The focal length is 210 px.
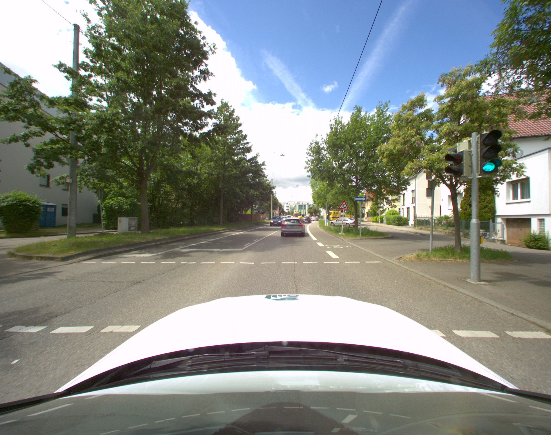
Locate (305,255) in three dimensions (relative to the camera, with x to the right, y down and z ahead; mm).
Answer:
(1041, 1532, 8228)

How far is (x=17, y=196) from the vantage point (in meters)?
13.6

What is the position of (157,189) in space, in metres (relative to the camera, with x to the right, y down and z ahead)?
(-12.43, -2.65, 20.97)

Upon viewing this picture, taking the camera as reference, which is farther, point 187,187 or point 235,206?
point 235,206

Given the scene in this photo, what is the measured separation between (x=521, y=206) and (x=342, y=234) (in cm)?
1219

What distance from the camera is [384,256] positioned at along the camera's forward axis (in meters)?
7.56

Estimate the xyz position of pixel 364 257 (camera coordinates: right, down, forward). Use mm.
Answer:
(3147, 1482, 7591)

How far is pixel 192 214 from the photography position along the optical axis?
1071 inches

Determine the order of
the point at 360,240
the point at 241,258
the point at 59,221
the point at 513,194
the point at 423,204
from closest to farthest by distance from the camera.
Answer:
the point at 241,258
the point at 360,240
the point at 513,194
the point at 59,221
the point at 423,204

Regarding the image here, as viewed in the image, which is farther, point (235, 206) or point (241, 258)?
point (235, 206)

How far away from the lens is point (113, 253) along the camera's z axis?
28.5 feet

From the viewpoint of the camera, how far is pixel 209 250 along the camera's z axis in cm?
962

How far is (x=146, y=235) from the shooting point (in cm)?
1262

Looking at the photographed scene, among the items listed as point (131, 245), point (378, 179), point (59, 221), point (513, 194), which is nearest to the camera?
point (131, 245)

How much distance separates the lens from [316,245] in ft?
35.2

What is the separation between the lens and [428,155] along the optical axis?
21.8ft

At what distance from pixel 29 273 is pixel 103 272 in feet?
6.76

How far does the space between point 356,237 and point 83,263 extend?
45.1 feet

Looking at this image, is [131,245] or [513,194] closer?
[131,245]

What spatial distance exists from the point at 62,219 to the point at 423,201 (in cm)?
4707

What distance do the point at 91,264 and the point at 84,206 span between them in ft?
82.7

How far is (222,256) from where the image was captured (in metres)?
8.12

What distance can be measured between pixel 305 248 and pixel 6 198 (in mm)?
19183
